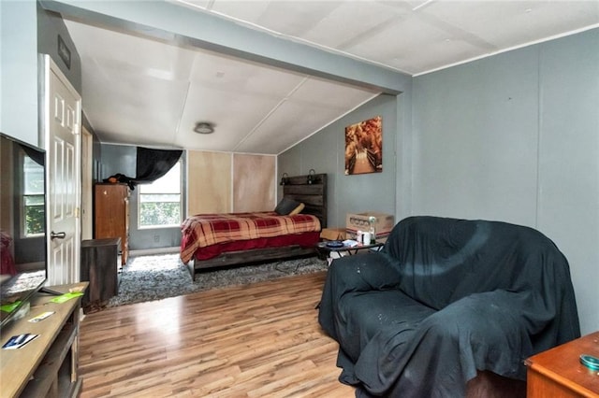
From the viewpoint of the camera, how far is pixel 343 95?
3895 millimetres

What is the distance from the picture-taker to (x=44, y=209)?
4.96 ft

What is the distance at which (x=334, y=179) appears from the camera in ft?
15.5

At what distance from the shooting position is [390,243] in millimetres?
2557

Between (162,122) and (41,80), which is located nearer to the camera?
(41,80)

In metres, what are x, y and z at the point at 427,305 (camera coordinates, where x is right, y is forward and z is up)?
(0.96, 2.08, -0.80)

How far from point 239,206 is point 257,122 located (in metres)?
2.31

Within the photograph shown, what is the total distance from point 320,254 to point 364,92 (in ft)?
8.52

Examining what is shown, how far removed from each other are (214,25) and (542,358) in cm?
286

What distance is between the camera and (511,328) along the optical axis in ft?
4.55

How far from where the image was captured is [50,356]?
1309 mm

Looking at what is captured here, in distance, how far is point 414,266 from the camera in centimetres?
230

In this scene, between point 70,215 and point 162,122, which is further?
point 162,122

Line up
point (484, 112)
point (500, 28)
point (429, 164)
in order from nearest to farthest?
point (500, 28) → point (484, 112) → point (429, 164)

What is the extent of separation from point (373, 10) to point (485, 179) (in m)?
1.80

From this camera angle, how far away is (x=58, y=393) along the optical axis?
1512mm

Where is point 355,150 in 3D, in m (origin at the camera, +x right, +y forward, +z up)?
(0.85, 4.24, 0.74)

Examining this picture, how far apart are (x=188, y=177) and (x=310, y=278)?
140 inches

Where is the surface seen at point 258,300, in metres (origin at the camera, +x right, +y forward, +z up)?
(-0.45, 3.09, -1.13)

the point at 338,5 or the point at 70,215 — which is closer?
the point at 338,5

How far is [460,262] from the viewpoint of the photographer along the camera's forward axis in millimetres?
2016

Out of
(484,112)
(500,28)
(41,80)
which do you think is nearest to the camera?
(41,80)

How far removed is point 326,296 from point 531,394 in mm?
1387
